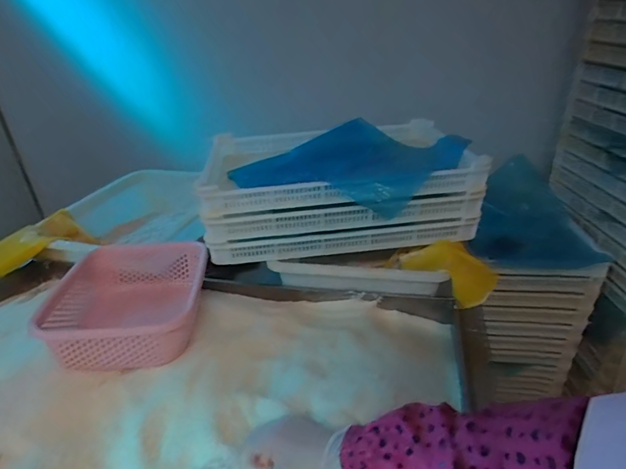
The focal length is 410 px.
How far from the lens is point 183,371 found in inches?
26.72

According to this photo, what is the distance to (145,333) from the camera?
64.4 centimetres

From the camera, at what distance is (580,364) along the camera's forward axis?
1323 mm

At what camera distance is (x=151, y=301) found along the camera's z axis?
952 mm

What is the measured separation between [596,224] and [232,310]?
1144mm

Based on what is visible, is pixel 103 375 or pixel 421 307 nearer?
pixel 103 375

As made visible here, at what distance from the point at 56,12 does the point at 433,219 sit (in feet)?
6.53

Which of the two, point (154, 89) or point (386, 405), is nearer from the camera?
point (386, 405)

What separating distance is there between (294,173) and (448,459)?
794 millimetres

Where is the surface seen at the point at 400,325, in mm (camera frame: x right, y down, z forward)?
(180, 187, 833)

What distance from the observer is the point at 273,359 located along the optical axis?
723 millimetres

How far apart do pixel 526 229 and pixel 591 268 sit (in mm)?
310

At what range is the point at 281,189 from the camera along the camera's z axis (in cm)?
79.4

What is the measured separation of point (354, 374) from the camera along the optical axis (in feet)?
2.17

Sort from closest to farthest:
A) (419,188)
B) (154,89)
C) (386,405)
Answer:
(386,405) < (419,188) < (154,89)

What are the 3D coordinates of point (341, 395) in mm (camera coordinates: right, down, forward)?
(44, 246, 624)

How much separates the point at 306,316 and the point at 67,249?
62.7cm

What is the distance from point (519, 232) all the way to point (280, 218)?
100.2 centimetres

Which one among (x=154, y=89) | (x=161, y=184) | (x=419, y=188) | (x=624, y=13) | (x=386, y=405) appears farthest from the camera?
(x=154, y=89)

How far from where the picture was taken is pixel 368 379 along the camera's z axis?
2.145ft

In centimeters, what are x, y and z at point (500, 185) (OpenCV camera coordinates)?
(63.7, -16.7, 138.2)

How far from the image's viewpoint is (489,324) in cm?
128.6

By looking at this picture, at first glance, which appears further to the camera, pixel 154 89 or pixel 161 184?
pixel 154 89
